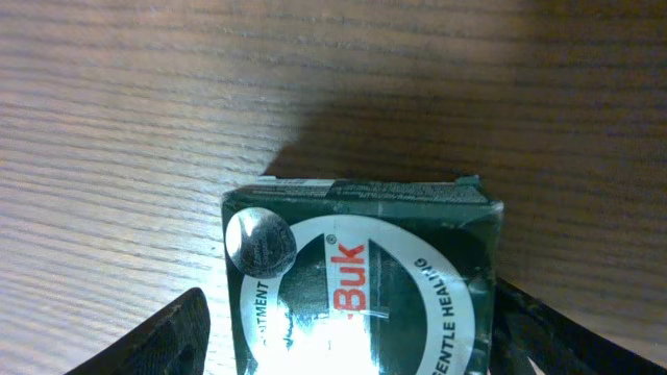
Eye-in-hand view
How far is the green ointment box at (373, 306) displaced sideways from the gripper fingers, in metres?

Roughly 0.010 metres right for the green ointment box at (373, 306).

